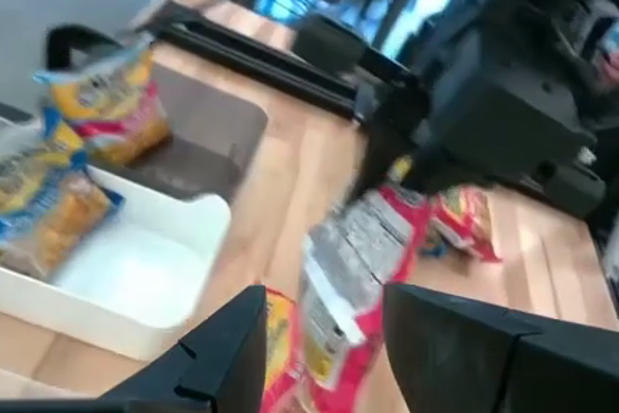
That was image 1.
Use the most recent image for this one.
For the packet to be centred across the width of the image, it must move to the right.
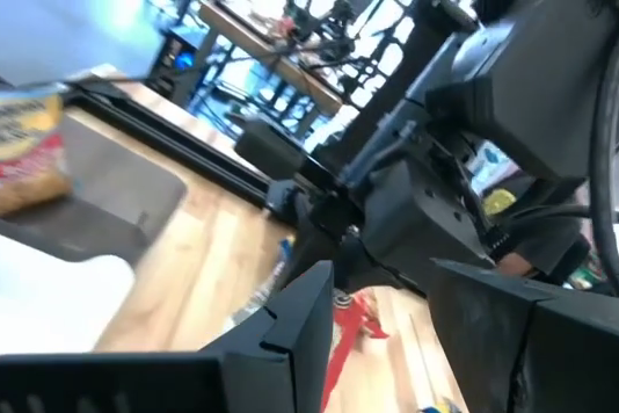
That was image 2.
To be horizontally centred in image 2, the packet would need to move right.
